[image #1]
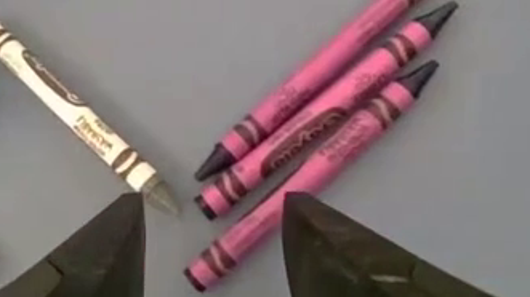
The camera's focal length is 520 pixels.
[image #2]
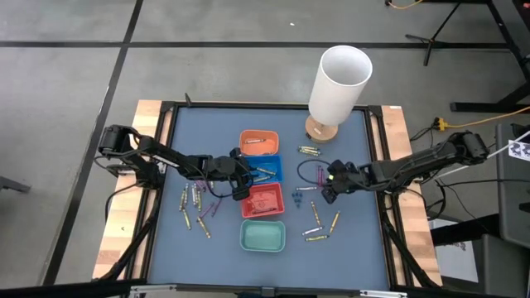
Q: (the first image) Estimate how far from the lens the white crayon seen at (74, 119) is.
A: 14.8 cm
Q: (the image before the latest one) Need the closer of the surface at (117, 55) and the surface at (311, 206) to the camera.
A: the surface at (311, 206)
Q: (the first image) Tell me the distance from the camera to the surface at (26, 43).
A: 16.0 cm
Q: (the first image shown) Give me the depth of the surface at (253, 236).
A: 14.2 cm
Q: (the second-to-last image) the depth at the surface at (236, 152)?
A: 14.6 cm
